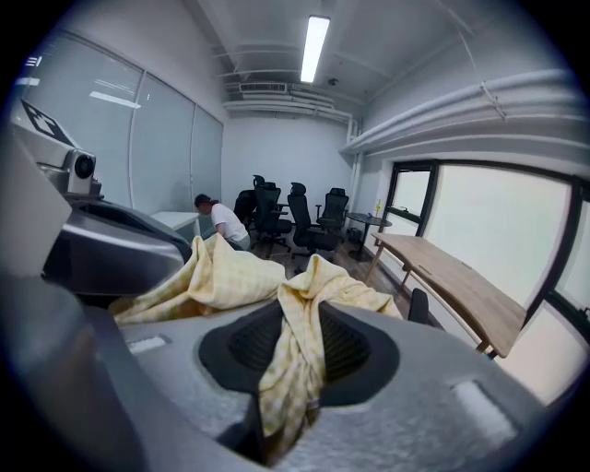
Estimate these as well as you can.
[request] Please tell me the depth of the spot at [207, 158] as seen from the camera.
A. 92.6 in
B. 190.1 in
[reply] A
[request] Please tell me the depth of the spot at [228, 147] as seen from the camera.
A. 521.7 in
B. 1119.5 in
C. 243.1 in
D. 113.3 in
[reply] D
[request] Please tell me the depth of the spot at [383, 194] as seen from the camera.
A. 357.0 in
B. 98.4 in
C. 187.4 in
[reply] B
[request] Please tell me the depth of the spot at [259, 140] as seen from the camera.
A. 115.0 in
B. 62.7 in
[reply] A
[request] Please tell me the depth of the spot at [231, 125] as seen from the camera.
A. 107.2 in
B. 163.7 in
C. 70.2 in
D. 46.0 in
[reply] A
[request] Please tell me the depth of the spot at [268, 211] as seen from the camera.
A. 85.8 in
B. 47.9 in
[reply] A
